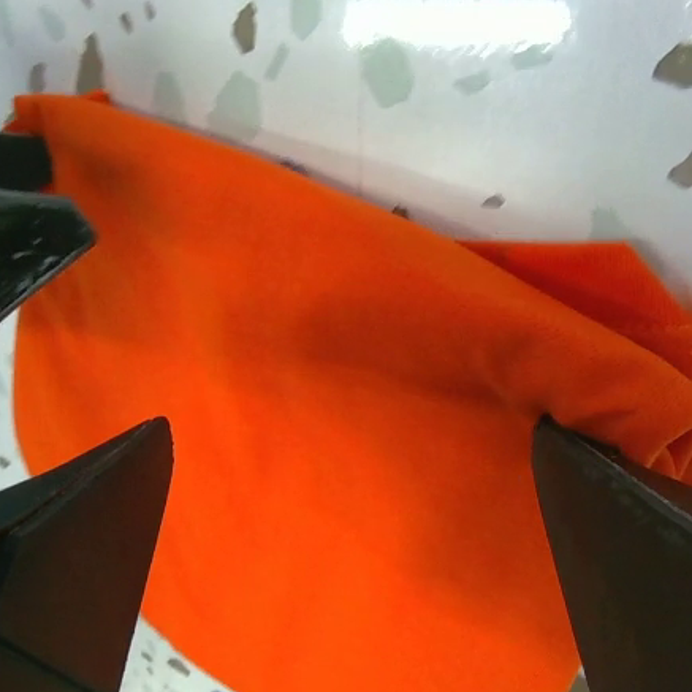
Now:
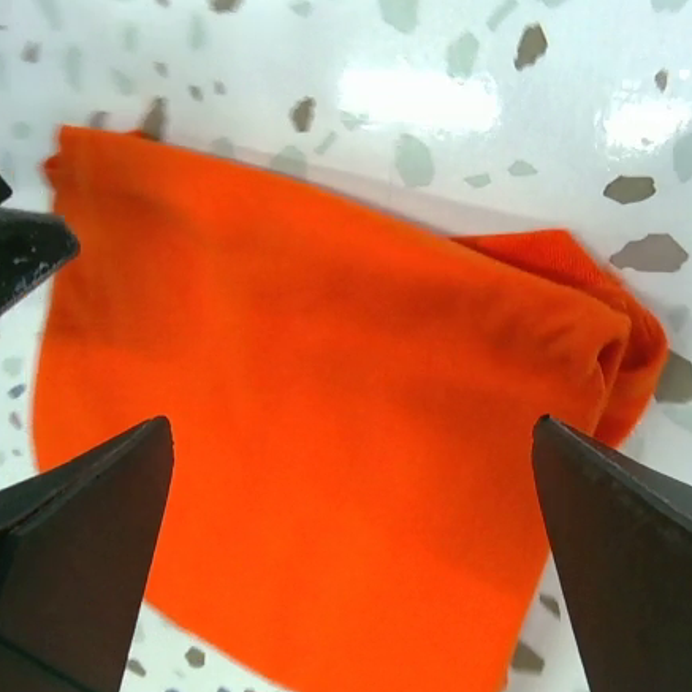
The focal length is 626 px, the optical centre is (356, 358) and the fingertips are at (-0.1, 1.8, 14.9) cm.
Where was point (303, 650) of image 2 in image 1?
[309, 681]
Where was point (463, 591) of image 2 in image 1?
[491, 631]
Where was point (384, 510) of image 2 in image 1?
[389, 530]
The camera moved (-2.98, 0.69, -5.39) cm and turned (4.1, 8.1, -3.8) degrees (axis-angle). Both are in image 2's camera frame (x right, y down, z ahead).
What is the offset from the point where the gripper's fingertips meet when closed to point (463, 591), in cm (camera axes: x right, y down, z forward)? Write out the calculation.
Same point in image 1: (491, 631)
Lens distortion: small
Without the rotation = (491, 631) rotated by (-4.1, -8.1, 3.8) degrees = (384, 686)
Shift in y = 686 - 591 = 95 px
Pixels from centre = 686 - 358 = 328 px
Depth = (focal length * move down - pixels from centre * move ahead) / shift = (626 * 0.69 - 328 * (-5.39)) / 95 = (431.94 - (-1767.92)) / 95 = 2199.86 / 95 = 23.2 cm
Right of the camera = (x - centre x) * depth / focal length = (463 - 356) * 23.2 / 626 = 4.0 cm
Down from the camera = (y - centre y) * depth / focal length = (591 - 358) * 23.2 / 626 = 8.6 cm
From the fingertips = (right, down, depth) - fingertips = (4.0, 8.6, 23.2) - (-0.1, 1.8, 14.9) = (4.1, 6.8, 8.3) cm
Would the fingertips close on that exact spot? no
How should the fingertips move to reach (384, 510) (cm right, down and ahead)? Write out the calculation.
Same point in image 1: (389, 530)
Lens distortion: small
Without the rotation = (389, 530) rotated by (-4.1, -8.1, 3.8) degrees = (287, 579)
Shift in x = 287 - 384 = -97 px
Pixels from centre = 287 - 356 = -69 px
Depth = (focal length * move right - pixels from centre * move ahead) / shift = (626 * (-2.98) - (-69) * (-5.39)) / (-97) = (-1865.48 - 371.91) / (-97) = -2237.39 / (-97) = 23.1 cm
Right of the camera = (x - centre x) * depth / focal length = (384 - 356) * 23.1 / 626 = 1.0 cm
Down from the camera = (y - centre y) * depth / focal length = (510 - 358) * 23.1 / 626 = 5.6 cm
From the fingertips = (right, down, depth) - fingertips = (1.0, 5.6, 23.1) - (-0.1, 1.8, 14.9) = (1.1, 3.8, 8.2) cm
Would the fingertips close on that exact spot? no
